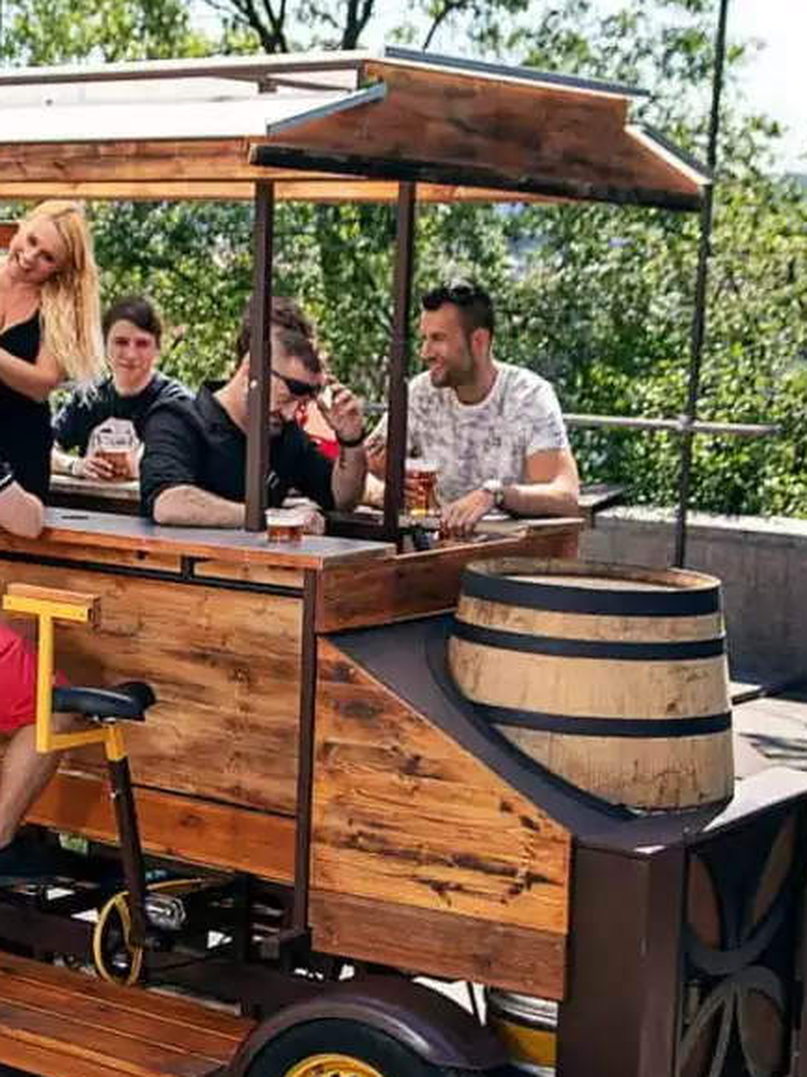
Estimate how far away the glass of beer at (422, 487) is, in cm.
566.0
